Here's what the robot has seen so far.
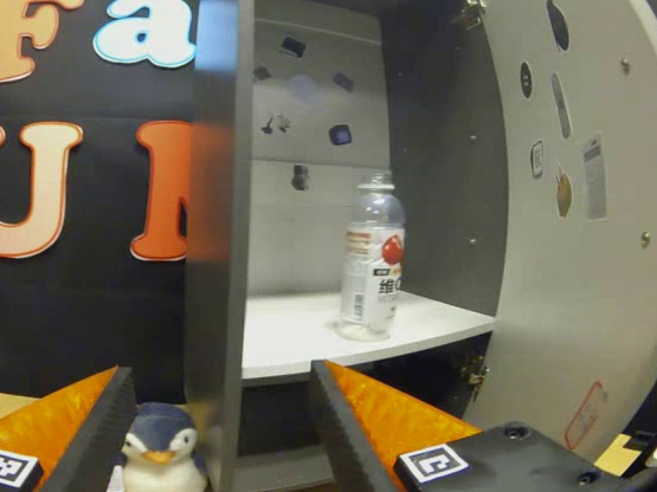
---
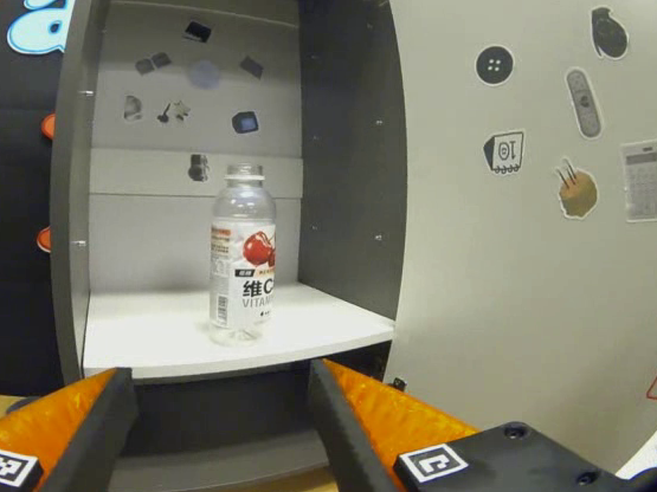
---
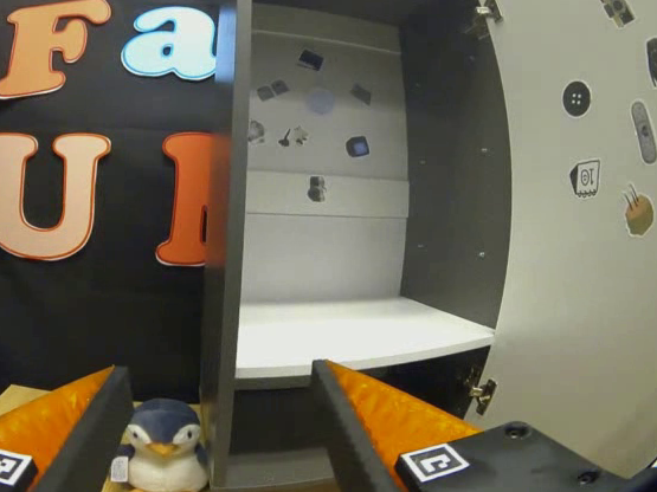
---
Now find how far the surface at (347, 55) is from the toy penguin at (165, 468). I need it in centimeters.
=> Approximately 86.4 centimeters.
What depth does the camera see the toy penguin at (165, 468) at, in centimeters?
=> Approximately 41.9 centimeters.
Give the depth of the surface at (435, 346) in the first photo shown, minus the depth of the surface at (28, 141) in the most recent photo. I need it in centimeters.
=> -16.7 centimeters.
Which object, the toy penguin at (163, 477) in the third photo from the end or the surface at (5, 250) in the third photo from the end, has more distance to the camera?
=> The surface at (5, 250) in the third photo from the end.
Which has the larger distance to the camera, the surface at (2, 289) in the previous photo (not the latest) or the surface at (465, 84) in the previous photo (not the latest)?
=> The surface at (2, 289) in the previous photo (not the latest).
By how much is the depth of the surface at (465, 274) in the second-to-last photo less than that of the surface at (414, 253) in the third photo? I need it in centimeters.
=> 32.9 centimeters.
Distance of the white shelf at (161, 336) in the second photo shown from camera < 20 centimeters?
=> No.
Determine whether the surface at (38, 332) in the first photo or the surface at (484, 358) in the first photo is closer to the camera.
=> The surface at (484, 358) in the first photo.
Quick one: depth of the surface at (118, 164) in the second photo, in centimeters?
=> Approximately 48.4 centimeters.
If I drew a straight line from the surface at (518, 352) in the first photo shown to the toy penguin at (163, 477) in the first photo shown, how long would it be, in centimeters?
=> Approximately 47.7 centimeters.
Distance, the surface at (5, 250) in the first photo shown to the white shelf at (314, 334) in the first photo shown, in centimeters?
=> Approximately 61.0 centimeters.
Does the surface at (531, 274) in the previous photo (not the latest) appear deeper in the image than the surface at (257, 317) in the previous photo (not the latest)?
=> No.
